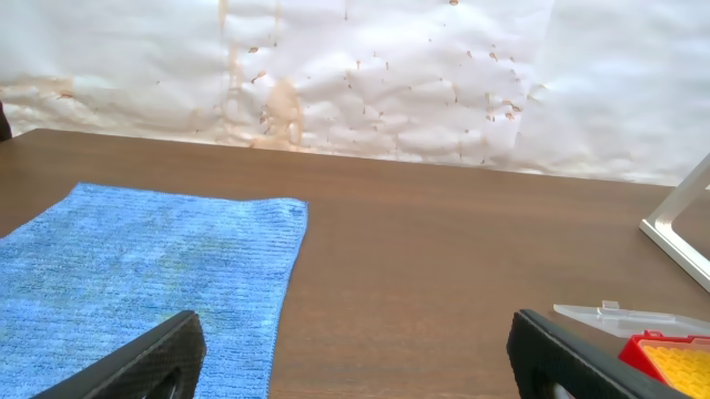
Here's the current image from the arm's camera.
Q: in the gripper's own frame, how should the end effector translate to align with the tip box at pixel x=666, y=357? right 20.8 cm, then down 12.8 cm
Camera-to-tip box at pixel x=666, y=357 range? 24.1 cm
